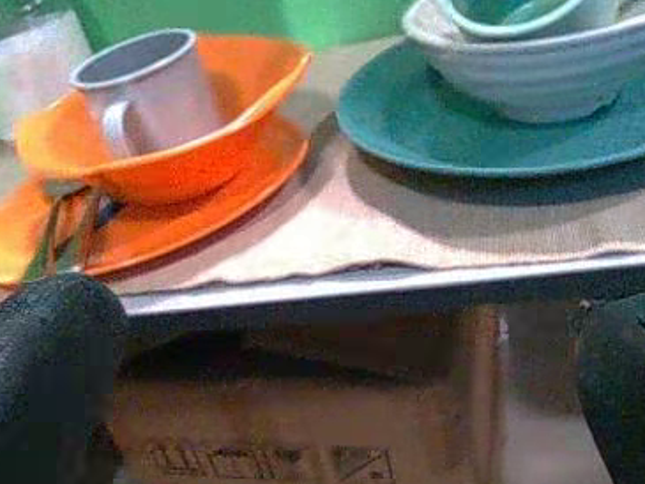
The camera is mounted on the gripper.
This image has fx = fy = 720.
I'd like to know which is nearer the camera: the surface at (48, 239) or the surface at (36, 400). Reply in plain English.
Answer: The surface at (36, 400), by the look of it.
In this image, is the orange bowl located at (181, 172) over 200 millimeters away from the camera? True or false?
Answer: True
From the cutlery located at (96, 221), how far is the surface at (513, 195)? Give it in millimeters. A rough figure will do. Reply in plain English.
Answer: It's about 234 millimeters.
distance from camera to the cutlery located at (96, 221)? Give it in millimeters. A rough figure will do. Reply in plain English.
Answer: About 416 millimeters.
